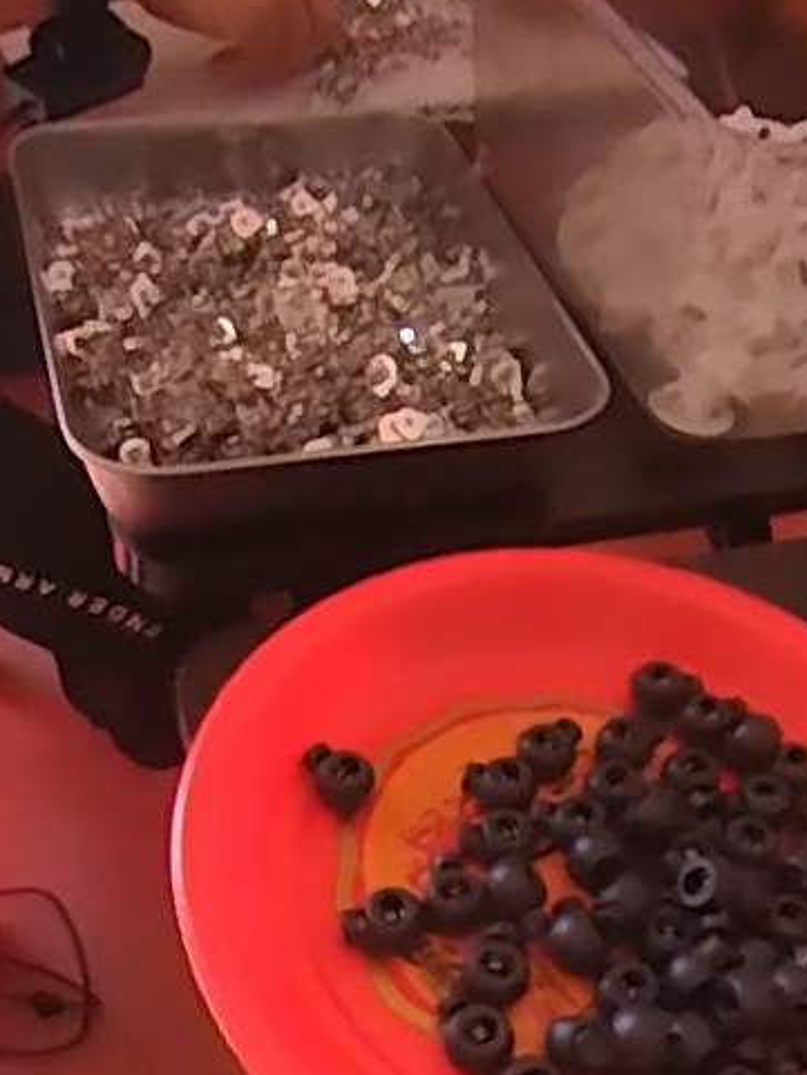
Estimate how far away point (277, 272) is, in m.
0.532
